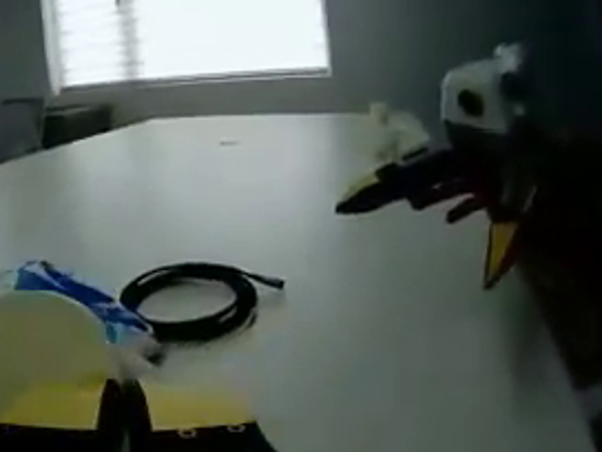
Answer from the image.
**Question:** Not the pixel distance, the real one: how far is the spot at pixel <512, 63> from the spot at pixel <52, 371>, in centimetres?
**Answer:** 37.9 centimetres

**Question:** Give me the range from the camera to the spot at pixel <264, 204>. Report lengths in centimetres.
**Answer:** 73.7 centimetres

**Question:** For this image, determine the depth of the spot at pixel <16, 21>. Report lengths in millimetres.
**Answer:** 2508 millimetres

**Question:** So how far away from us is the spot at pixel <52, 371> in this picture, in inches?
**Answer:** 4.3 inches

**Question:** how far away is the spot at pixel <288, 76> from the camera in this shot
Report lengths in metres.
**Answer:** 2.354 metres

